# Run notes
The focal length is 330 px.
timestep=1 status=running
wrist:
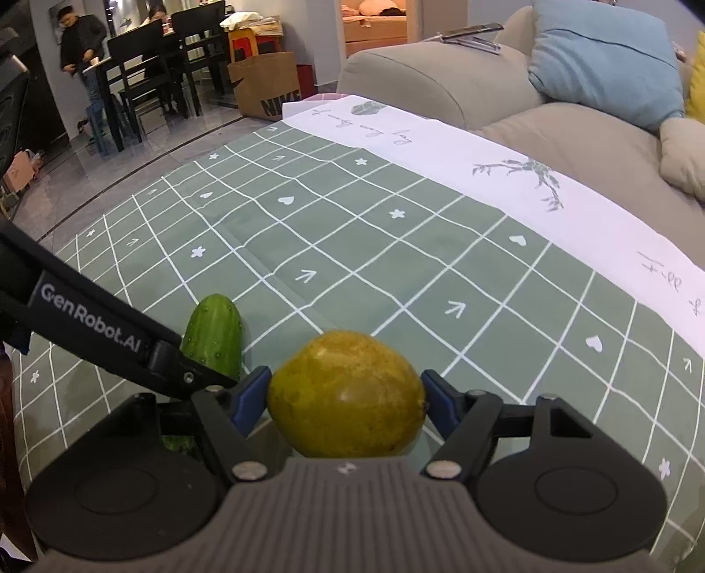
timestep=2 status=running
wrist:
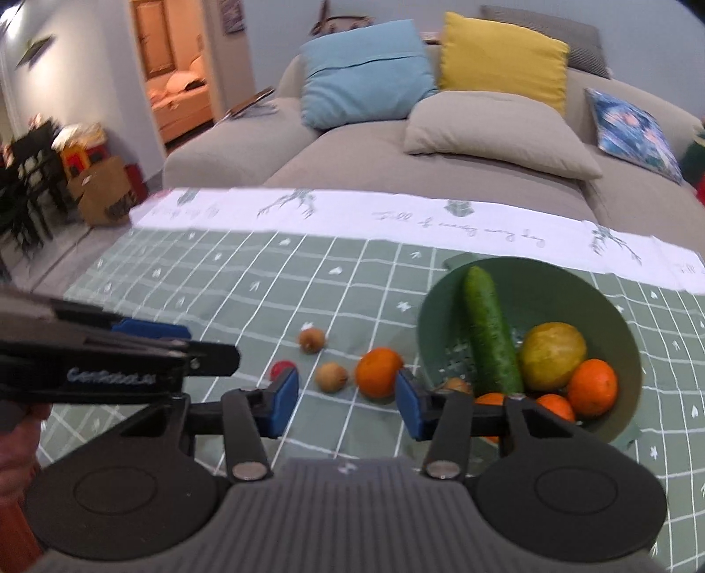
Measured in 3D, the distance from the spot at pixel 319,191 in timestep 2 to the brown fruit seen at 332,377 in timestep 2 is 414 mm.
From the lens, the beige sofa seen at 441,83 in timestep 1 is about 460 mm away.
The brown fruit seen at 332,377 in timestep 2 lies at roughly 283 mm from the camera.
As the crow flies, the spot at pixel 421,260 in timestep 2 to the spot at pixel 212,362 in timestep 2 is 320 mm.
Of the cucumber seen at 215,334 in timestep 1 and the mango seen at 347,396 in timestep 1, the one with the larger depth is the cucumber.
